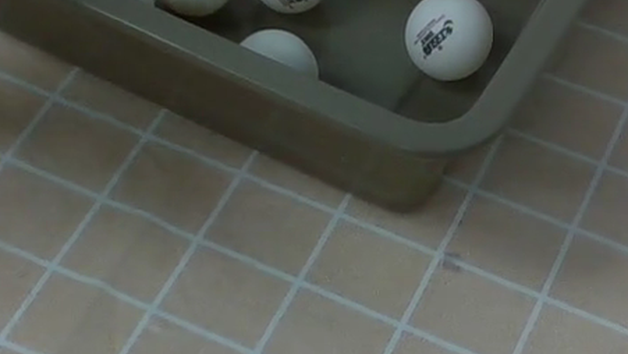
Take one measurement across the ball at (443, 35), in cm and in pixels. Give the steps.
Actual size ≈ 3.8 cm
Opposite edges: (407, 35), (492, 35)
Size in pixels = 492 - 407 = 85 px
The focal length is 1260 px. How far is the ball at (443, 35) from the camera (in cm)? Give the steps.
Distance from the camera = focal length * actual size / size in pixels = 1260 * 3.8 / 85 = 56.3 cm
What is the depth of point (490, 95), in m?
0.471
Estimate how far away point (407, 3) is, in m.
0.614
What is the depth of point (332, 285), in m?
0.531
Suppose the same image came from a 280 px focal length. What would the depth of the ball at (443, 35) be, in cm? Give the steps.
Distance from the camera = focal length * actual size / size in pixels = 280 * 3.8 / 85 = 12.5 cm
